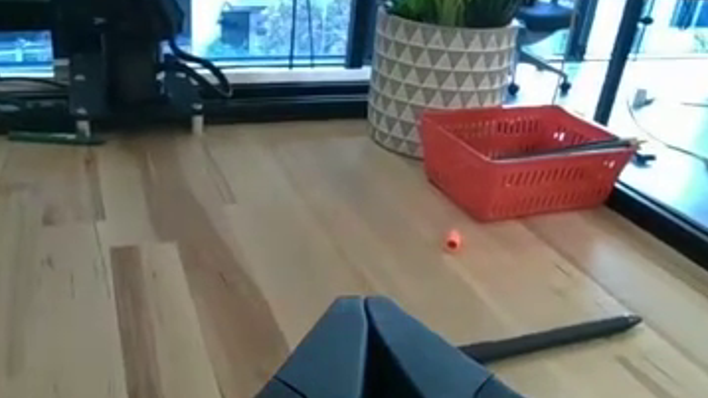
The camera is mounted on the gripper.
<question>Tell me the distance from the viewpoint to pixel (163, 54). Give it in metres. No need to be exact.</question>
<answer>I'd estimate 0.62 metres.</answer>
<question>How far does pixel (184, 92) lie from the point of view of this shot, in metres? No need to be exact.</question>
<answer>Looks like 0.63 metres.</answer>
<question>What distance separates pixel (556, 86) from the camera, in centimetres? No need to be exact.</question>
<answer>The camera is 370 centimetres from pixel (556, 86).</answer>
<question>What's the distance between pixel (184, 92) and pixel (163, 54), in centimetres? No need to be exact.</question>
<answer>About 4 centimetres.</answer>
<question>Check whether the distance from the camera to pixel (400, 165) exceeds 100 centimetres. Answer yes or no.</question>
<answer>No</answer>
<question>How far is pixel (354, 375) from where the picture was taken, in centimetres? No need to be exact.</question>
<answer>It's 8 centimetres away.</answer>
